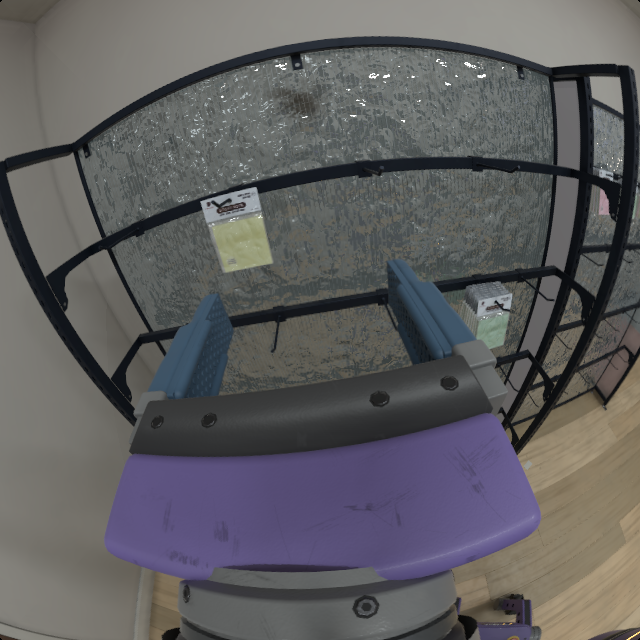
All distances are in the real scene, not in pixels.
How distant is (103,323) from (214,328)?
132.9cm

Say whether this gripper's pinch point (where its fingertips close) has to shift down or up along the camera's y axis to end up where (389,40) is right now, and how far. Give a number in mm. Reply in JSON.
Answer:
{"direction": "up", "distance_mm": 429}

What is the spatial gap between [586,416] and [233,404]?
1.957 m

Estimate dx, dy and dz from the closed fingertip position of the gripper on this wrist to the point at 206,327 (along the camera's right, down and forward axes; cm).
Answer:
(-4.5, 1.6, -3.2)

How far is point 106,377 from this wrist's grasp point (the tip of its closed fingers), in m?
0.505

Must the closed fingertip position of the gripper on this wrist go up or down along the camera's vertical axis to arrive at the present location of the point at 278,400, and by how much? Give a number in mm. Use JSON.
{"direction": "down", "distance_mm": 33}

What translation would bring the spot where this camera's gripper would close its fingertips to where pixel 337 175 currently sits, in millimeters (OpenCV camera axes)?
(35, -205, 218)

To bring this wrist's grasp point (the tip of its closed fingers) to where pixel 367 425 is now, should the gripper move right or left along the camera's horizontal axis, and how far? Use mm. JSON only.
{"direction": "right", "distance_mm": 19}

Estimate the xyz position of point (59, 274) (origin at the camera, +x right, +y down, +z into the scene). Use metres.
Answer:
(-0.458, -0.080, 0.317)

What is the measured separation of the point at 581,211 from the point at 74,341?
3.418 ft

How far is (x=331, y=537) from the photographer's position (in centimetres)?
3.6

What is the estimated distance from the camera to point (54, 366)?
69.1 centimetres

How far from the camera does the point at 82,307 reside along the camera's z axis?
0.892 meters

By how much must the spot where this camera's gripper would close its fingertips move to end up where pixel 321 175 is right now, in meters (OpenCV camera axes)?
(0.011, -0.205, 0.217)

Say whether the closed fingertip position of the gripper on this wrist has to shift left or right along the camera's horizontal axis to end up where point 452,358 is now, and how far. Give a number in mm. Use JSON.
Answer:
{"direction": "right", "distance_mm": 44}

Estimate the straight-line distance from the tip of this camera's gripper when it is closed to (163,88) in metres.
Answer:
0.465

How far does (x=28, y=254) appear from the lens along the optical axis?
24.6cm

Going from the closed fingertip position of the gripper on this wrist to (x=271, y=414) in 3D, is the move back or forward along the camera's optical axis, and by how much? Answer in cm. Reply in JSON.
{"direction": "back", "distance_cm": 9.1}

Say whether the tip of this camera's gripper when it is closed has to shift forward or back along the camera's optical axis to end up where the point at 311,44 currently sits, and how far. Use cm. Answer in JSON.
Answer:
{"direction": "forward", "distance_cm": 11.1}

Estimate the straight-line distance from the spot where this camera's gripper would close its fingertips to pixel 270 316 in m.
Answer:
0.373
